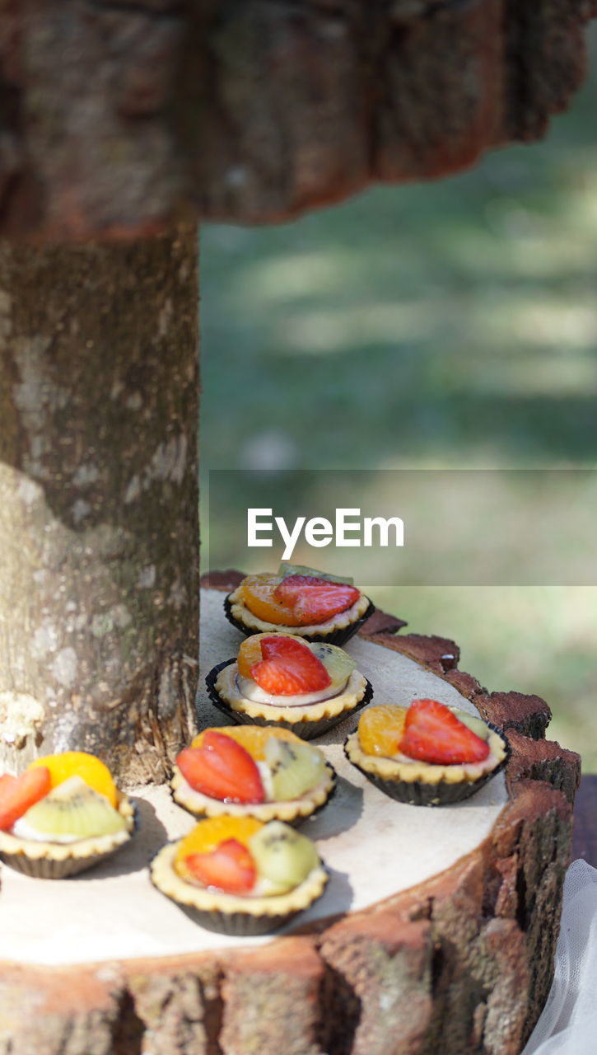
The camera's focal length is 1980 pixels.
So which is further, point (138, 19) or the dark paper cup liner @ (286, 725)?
The dark paper cup liner @ (286, 725) is the more distant one.
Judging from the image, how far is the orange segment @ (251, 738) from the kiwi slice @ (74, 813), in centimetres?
They're about 8.0 centimetres apart.
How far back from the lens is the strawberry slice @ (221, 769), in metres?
Depth: 0.764 metres.
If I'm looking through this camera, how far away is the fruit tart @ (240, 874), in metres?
0.716 metres from the camera.
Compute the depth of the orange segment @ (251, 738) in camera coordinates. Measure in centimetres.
Roughly 78.2 centimetres.
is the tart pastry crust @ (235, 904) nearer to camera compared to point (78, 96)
No.
